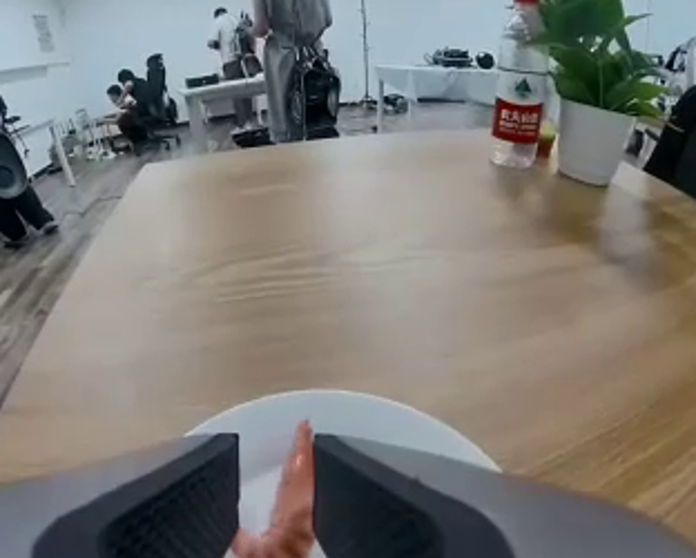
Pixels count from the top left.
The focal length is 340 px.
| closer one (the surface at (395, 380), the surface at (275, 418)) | The surface at (275, 418) |
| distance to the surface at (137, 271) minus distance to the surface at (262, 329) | 45 millimeters |
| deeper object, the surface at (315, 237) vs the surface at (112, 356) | The surface at (315, 237) |
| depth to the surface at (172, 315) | 206 millimeters |
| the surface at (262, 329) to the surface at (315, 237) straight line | 116 millimeters |
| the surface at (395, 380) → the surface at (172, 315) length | 148 millimeters |
